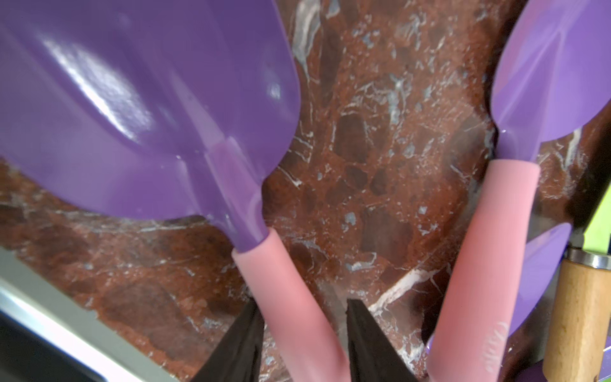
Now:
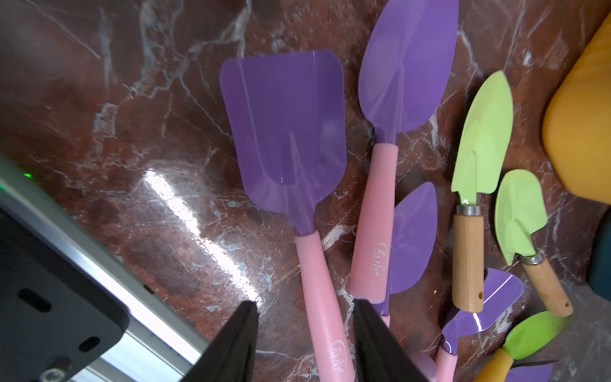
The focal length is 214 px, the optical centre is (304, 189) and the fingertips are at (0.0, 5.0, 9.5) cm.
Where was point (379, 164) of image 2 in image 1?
[504, 193]
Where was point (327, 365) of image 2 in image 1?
out of view
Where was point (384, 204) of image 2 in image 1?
[510, 261]
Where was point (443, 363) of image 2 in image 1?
out of view
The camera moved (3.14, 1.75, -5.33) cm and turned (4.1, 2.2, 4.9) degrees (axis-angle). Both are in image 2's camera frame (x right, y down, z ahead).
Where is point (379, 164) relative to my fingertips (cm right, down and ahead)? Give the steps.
Same point in image 1: (504, 193)
Lens distortion: small
Without the rotation = (504, 193) rotated by (-4.1, -2.2, -4.9) degrees = (490, 192)
Shift in x = 490 - 379 = 111 px
Pixels from centre = 490 - 304 = 186 px
Depth = (focal length * move right - pixels from centre * move ahead) / shift = (214 * 3.14 - 186 * (-5.33)) / 111 = (671.96 - (-991.38)) / 111 = 1663.34 / 111 = 15.0 cm
Right of the camera = (x - centre x) * depth / focal length = (379 - 304) * 15.0 / 214 = 5.3 cm
Down from the camera = (y - centre y) * depth / focal length = (164 - 189) * 15.0 / 214 = -1.8 cm
From the fingertips = (right, down, depth) - fingertips = (5.3, -1.8, 15.0) - (0.0, 5.0, 9.5) = (5.3, -6.8, 5.5) cm
Is that point where the fingertips would close? no
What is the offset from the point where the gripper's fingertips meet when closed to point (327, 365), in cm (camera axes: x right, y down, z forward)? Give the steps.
Same point in image 1: out of view, so can't triangulate
Depth ≈ 13.9 cm
Right of the camera ≈ 1.5 cm
Down from the camera ≈ 10.7 cm
From the fingertips = (right, down, depth) - fingertips = (1.5, 10.7, 13.9) - (0.0, 5.0, 9.5) = (1.5, 5.7, 4.4) cm
Is that point where the fingertips would close? no
